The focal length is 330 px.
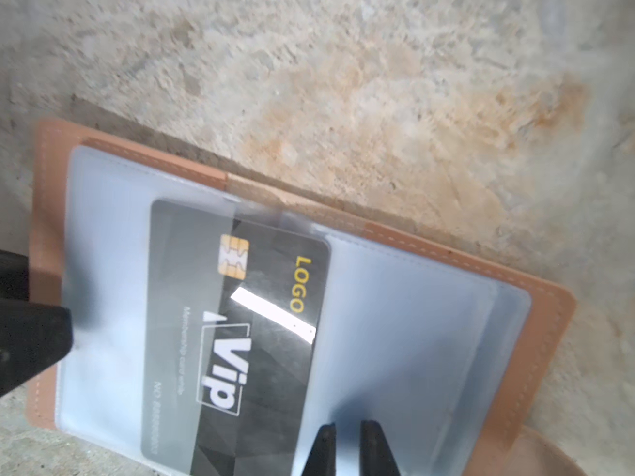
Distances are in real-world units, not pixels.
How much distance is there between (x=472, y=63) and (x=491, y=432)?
0.316 feet

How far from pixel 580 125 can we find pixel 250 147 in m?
0.090

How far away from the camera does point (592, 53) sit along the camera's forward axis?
0.076m

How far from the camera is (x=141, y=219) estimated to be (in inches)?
4.14

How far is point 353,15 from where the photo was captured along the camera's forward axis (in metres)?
0.090

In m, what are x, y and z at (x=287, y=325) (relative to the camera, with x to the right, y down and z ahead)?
(-0.008, 0.025, 0.100)

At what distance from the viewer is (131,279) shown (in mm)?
110

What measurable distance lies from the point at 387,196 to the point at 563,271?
5.2cm

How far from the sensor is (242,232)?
9.9 cm

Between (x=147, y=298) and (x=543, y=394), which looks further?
(x=147, y=298)

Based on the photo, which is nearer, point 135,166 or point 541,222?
point 541,222

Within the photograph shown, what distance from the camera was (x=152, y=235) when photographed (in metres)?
0.105

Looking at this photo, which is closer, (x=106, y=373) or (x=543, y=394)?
(x=543, y=394)

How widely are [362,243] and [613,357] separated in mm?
77

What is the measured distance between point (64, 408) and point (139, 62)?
117mm

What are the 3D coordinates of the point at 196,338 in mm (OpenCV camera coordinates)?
(-38, 30, 108)

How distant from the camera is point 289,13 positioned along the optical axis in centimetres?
9.4

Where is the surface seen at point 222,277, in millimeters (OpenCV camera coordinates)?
(-28, 12, 102)

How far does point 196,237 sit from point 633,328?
12.7 cm

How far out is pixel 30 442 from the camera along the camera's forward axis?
0.145 meters

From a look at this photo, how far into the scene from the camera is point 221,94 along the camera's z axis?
0.335 ft
